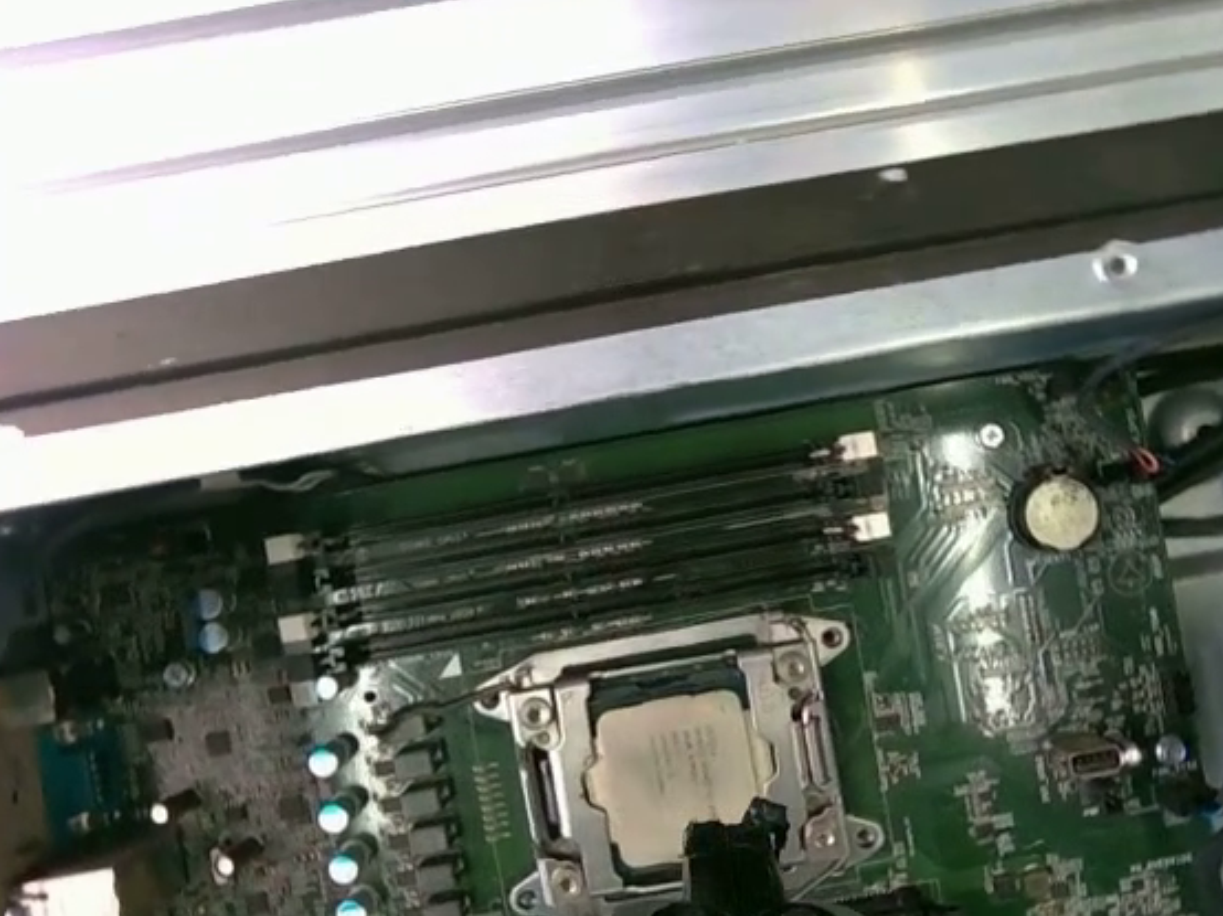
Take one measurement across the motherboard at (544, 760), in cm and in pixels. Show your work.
Real size ≈ 30.6 cm
Opposite edges: (52, 822), (1187, 680)
Apparent size = √((1187 - 52)² + (822 - 680)²) = 1144 px
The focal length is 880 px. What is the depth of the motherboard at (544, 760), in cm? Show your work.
Depth = focal length × real size / apparent size = 880 × 30.6 / 1144 = 23.5 cm
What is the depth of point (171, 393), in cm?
8.7
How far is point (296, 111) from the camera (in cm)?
24.8
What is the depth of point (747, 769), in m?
0.233
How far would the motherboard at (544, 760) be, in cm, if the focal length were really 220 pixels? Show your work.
Depth = focal length × real size / apparent size = 220 × 30.6 / 1144 = 5.9 cm
